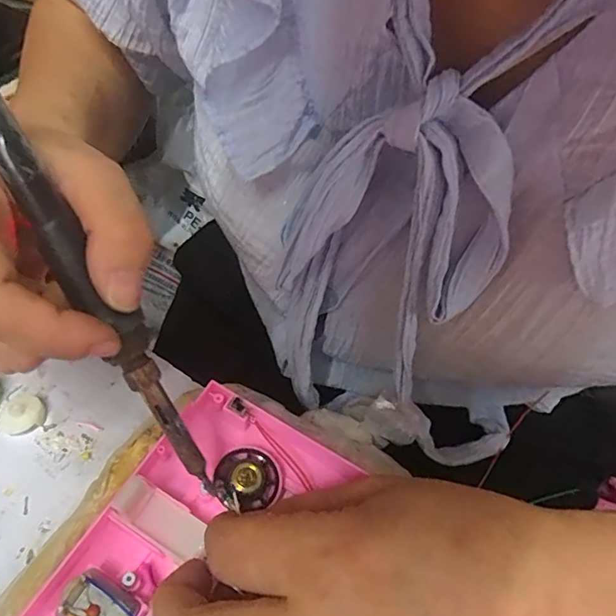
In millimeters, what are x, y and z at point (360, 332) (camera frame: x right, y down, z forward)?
(26, 14, 260)

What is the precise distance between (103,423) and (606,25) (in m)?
0.26

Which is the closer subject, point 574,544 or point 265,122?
point 574,544

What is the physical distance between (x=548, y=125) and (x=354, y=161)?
0.06m

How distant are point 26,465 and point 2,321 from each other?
0.450ft

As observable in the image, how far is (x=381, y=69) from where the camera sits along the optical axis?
192 millimetres

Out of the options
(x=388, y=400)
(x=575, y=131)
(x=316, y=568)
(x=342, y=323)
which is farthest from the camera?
(x=342, y=323)

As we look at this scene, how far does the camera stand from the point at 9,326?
13.9 centimetres

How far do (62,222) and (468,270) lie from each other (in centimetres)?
15.7

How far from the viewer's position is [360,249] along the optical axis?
232 mm

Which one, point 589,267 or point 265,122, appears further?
point 265,122

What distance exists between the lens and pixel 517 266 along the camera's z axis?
0.676ft

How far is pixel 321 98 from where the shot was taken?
21.1 centimetres

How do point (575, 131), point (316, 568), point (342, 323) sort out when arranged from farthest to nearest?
point (342, 323) > point (575, 131) > point (316, 568)

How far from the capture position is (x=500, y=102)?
7.21 inches

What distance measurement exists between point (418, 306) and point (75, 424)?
18.6 centimetres

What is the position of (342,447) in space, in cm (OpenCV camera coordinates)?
(1.4, 6.4, 22.8)

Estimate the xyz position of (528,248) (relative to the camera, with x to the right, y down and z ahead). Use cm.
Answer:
(8.2, -2.2, 20.2)

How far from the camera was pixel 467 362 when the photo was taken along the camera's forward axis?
247 millimetres

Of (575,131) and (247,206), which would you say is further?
(247,206)

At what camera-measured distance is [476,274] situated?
0.697ft

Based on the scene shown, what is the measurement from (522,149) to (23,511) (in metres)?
0.26

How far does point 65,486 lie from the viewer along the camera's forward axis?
9.23 inches
